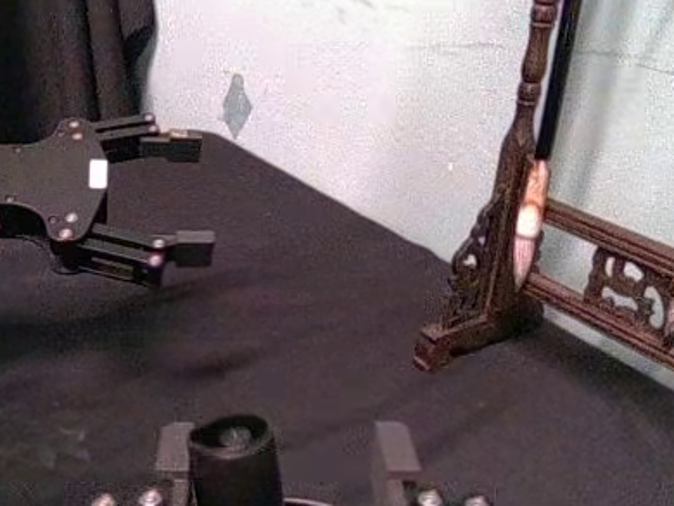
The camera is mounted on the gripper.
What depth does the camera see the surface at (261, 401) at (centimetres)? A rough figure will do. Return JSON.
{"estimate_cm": 38}
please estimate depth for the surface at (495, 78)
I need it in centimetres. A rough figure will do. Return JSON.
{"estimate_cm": 47}
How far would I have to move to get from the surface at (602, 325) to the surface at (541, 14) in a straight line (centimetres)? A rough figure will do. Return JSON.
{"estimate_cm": 16}
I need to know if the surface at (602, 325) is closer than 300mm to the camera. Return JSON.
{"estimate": false}
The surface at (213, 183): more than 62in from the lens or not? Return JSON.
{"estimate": false}
